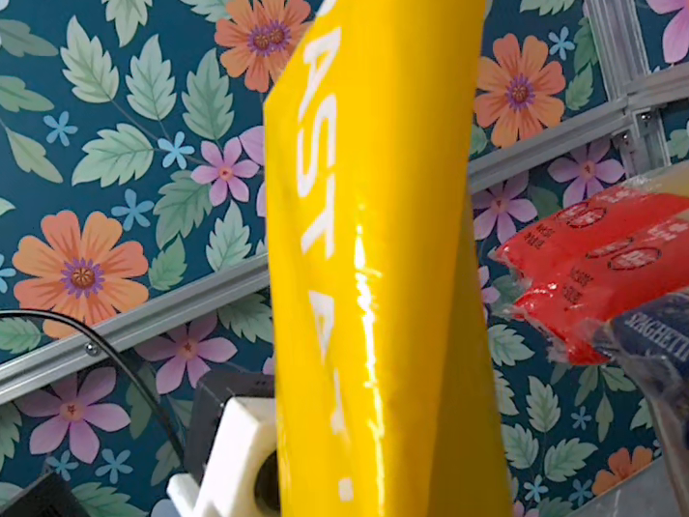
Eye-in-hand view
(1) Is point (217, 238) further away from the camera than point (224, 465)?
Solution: Yep
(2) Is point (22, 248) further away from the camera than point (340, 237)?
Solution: Yep
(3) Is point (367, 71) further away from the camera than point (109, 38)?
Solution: Nope
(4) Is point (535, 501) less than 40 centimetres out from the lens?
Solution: Nope
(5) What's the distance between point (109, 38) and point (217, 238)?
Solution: Estimated: 19.7 centimetres.
